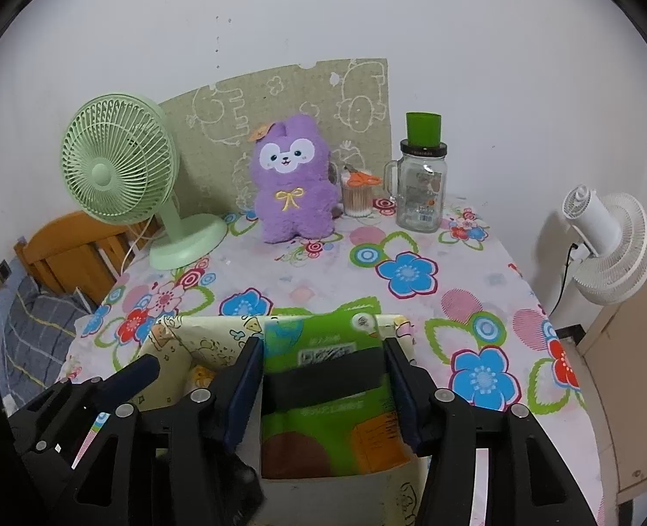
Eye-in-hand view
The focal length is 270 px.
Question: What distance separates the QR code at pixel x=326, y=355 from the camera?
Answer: Maybe 3.8 inches.

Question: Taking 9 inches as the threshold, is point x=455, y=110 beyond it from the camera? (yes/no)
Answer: yes

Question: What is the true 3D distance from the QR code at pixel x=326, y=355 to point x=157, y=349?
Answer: About 6.1 inches, straight-line.

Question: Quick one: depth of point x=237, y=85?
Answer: Depth: 15.3 inches.

